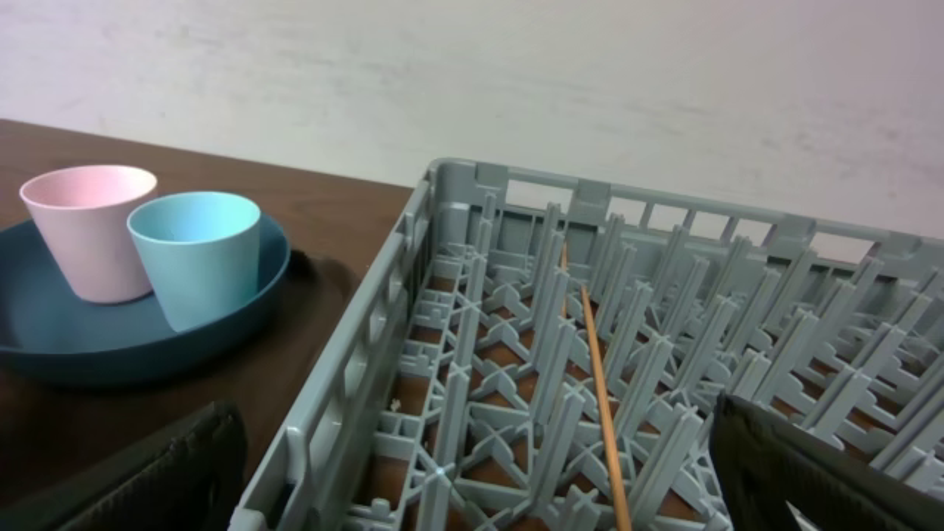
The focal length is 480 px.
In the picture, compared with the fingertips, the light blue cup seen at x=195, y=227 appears higher.
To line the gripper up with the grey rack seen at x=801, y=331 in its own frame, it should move 21.8 cm to the right and 9.9 cm down.
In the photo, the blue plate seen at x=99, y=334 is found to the left of the gripper.
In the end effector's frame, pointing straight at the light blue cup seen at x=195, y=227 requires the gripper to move down.
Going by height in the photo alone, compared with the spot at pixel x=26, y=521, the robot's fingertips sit higher.
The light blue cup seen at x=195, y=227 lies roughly 31.4 cm from the fingertips.
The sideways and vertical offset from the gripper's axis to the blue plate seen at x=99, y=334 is 25.2 cm to the left and 10.6 cm down.
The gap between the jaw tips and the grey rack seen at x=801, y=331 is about 30.9 cm.
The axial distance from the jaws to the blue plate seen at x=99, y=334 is 20.0 cm.
